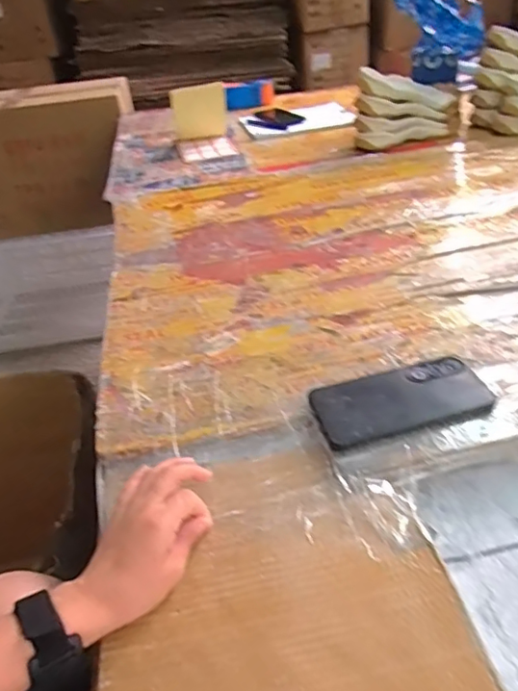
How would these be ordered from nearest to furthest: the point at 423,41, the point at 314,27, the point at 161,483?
the point at 161,483 → the point at 423,41 → the point at 314,27

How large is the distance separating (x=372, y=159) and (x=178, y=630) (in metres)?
0.983

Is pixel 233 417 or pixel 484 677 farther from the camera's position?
pixel 233 417

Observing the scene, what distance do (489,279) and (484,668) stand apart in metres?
0.498

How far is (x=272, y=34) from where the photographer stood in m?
2.358

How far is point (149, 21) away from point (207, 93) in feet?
5.052

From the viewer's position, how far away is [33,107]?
1.619 m

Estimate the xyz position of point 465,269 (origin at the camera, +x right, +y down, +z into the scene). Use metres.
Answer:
(0.281, -0.103, 0.741)

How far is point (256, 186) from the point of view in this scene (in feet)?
3.490

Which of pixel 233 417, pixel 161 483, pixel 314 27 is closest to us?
pixel 161 483

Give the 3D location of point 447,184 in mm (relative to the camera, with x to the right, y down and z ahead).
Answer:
(343, -294, 990)

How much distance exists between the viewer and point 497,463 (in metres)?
0.534

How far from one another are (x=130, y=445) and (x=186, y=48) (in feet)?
7.835

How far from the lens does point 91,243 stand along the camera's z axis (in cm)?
185.4

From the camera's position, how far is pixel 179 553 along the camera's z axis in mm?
417

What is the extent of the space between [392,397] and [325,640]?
22.9 cm

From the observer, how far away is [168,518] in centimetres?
41.7

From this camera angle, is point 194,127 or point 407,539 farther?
point 194,127

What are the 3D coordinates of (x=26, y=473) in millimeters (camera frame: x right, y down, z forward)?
(-499, 274, 1166)

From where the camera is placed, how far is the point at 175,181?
1.118 metres

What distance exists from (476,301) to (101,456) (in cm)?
48.0

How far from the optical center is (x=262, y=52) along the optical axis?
7.989 feet

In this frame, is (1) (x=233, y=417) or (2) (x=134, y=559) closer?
(2) (x=134, y=559)
